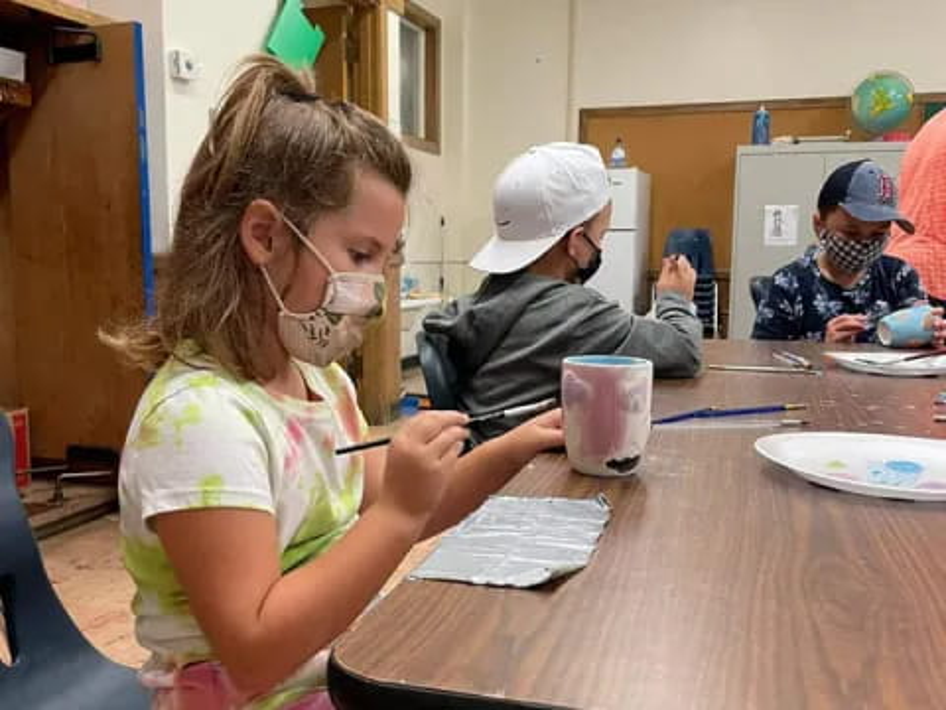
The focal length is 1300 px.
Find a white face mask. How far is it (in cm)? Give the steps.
Position in the image: (332, 312)
Edges: (294, 355), (361, 275)
Apparent size = sqrt((361 - 294)^2 + (355 - 275)^2) = 104 px
True size: about 10.1 cm
Depth = focal length * true size / apparent size = 1300 * 10.1 / 104 = 126.2 cm
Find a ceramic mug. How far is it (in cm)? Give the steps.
Position in the image: (606, 413)
Edges: (604, 474), (608, 355)
Apparent size = sqrt((608 - 604)^2 + (474 - 355)^2) = 119 px
True size: about 11.4 cm
Depth = focal length * true size / apparent size = 1300 * 11.4 / 119 = 124.5 cm
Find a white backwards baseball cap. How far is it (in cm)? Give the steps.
Position in the image: (542, 204)
Edges: (477, 269), (596, 148)
Apparent size = sqrt((596 - 477)^2 + (269 - 148)^2) = 170 px
True size: about 23.4 cm
Depth = focal length * true size / apparent size = 1300 * 23.4 / 170 = 178.9 cm
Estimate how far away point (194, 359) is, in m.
1.207
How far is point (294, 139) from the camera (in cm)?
122.6
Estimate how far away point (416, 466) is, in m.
1.144
